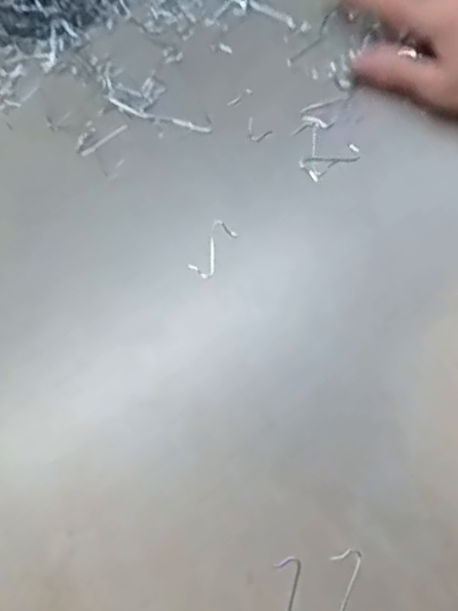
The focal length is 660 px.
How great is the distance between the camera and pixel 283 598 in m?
0.326

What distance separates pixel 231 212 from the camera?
0.402 m

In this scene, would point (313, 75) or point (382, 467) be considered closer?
point (382, 467)

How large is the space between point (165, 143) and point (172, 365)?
14.2cm

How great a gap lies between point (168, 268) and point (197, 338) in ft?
0.153

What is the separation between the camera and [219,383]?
0.367 meters

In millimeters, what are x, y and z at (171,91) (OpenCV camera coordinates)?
(-36, -134, 433)

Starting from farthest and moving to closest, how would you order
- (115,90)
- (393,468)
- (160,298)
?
(115,90) > (160,298) > (393,468)

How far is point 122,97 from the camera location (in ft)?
1.418

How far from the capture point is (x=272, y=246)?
15.54 inches

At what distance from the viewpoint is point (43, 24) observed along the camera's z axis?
45.1 centimetres

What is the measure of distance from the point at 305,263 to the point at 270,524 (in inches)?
5.89

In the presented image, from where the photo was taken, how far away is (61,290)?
39.5 cm

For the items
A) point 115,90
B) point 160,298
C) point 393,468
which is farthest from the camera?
point 115,90

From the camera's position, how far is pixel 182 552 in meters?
0.340

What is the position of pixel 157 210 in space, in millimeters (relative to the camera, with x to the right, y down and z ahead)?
(-43, -56, 407)

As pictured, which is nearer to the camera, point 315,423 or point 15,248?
point 315,423

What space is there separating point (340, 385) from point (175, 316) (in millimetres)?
102

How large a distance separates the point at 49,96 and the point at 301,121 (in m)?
0.162

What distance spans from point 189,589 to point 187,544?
0.022m

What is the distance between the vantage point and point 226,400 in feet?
1.192

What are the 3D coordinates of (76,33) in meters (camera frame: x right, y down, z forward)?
(-0.098, -0.174, 0.448)

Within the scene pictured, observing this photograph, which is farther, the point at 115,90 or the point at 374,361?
the point at 115,90
